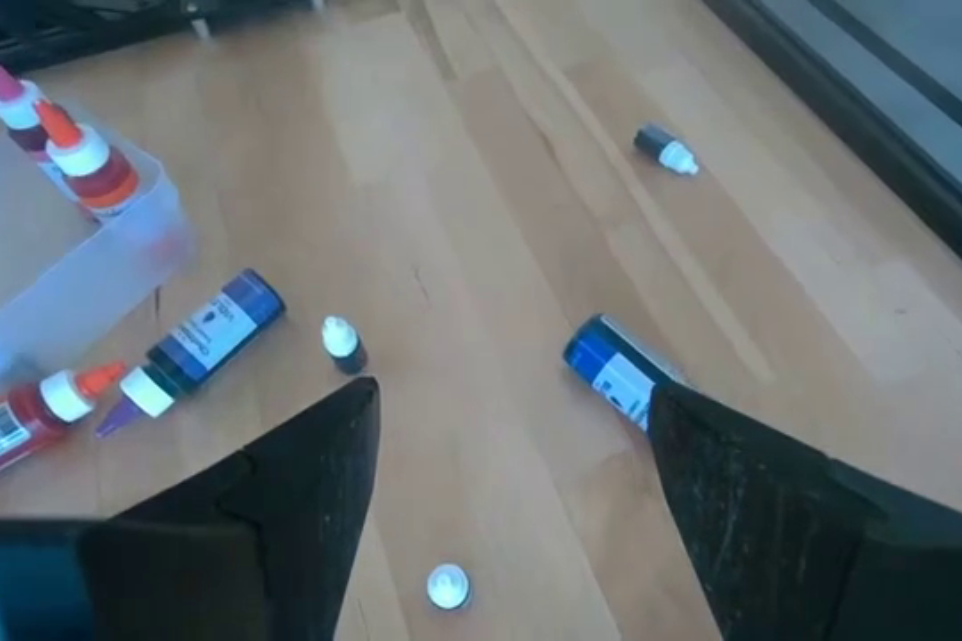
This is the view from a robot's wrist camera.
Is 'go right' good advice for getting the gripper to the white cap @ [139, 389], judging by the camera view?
No
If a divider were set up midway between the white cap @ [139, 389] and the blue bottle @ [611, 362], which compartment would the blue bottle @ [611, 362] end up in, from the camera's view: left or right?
Right
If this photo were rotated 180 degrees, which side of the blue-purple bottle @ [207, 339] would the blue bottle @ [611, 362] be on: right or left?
Left
